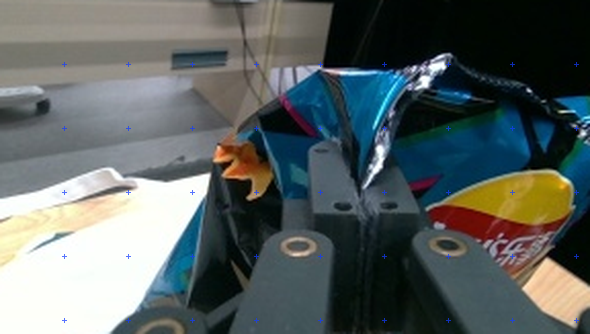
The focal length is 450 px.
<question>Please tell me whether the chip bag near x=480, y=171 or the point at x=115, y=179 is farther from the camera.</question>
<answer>the point at x=115, y=179</answer>
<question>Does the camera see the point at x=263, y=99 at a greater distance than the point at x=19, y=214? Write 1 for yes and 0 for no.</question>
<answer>1</answer>
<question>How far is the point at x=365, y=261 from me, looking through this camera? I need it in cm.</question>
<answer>roughly 8.5 cm</answer>
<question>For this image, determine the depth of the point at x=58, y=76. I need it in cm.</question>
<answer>roughly 131.8 cm</answer>
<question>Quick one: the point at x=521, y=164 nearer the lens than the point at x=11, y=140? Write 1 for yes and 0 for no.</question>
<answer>1</answer>
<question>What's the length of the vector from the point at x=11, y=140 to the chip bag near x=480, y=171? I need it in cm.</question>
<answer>roughly 173.3 cm</answer>
